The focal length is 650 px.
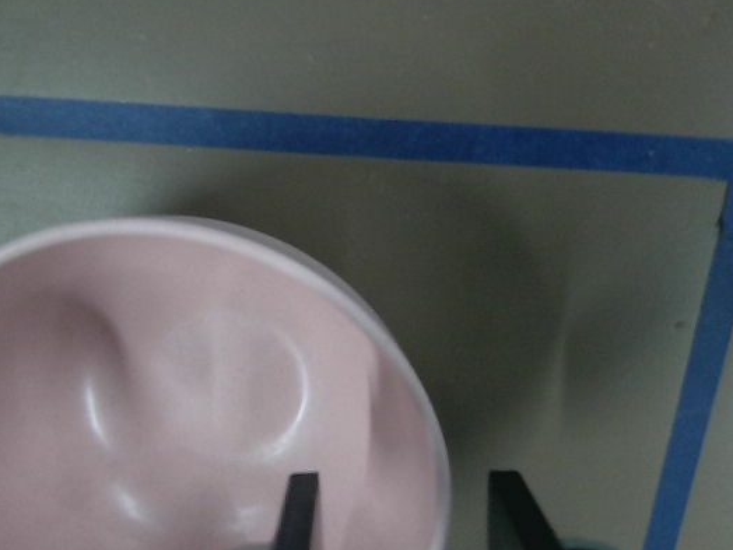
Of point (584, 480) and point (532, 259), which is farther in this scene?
point (584, 480)

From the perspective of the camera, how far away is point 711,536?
7.94 inches

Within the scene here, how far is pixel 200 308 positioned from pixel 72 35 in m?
0.08

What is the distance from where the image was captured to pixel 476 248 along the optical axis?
17.5 centimetres

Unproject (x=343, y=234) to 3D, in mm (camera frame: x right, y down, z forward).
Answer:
(-6, -11, 174)

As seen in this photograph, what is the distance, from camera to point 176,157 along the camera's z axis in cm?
16.9

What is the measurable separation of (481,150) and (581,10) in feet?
0.13

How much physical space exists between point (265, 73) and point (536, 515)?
120 millimetres

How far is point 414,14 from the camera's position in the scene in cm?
15.8

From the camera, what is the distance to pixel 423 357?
18.5cm

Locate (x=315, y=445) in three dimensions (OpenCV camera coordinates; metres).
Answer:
(-0.015, 0.049, 0.185)

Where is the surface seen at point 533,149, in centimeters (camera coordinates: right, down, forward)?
(4.3, -3.2, 16.7)

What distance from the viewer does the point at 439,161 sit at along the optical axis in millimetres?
168

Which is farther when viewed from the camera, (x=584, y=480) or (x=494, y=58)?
(x=584, y=480)

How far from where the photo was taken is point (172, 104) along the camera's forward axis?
16.5 cm

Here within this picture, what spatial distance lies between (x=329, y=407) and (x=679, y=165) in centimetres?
11.2

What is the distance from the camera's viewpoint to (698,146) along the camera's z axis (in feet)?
0.55

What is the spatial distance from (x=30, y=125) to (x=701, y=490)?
0.713 ft

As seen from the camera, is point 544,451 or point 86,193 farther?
point 544,451

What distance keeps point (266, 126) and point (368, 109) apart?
0.087ft

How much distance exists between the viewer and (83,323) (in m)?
0.17
